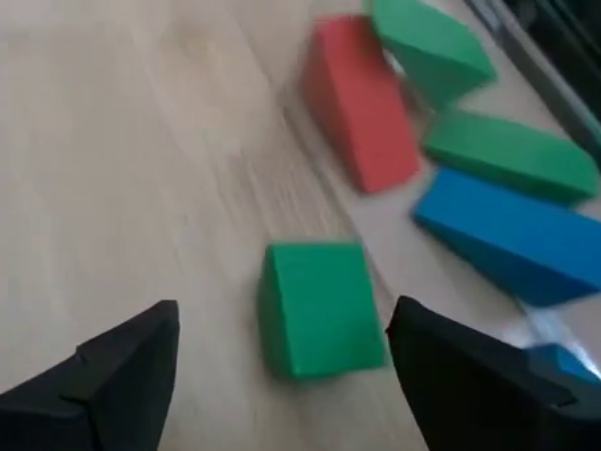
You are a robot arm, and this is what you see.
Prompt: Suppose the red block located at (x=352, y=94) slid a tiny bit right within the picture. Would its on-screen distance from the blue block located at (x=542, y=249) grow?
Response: No

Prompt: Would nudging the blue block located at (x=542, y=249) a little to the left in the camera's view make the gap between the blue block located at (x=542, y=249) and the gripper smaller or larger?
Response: Smaller

